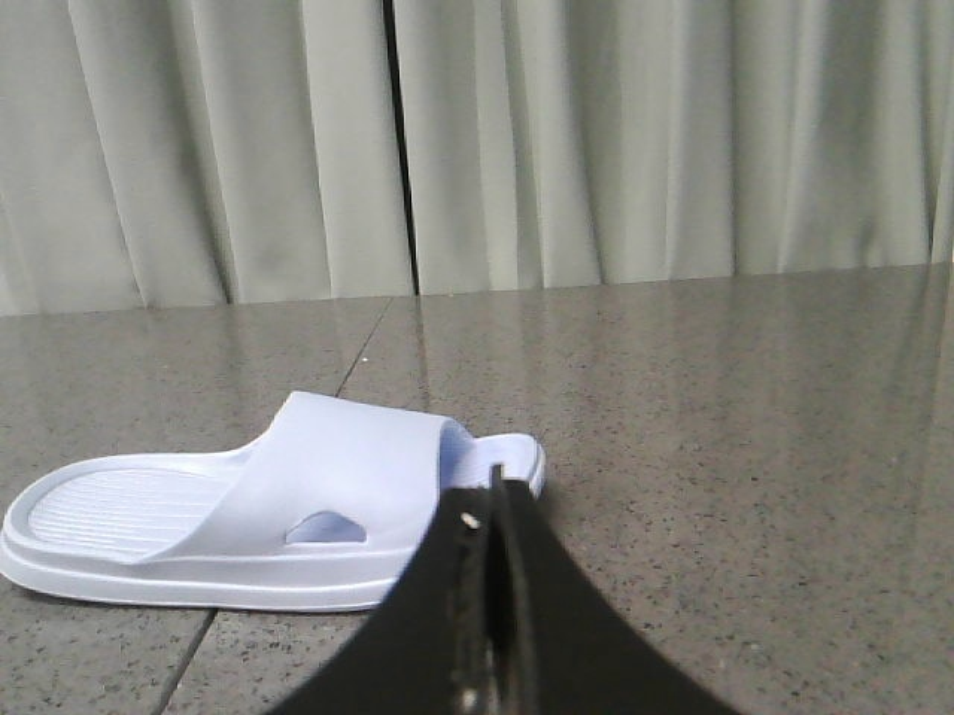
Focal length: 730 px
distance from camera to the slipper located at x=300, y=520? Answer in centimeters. ~28.5 centimetres
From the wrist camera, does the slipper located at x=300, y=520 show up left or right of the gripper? Left
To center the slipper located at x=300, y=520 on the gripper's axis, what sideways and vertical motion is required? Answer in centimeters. Left: 7.1 centimetres, down: 9.5 centimetres
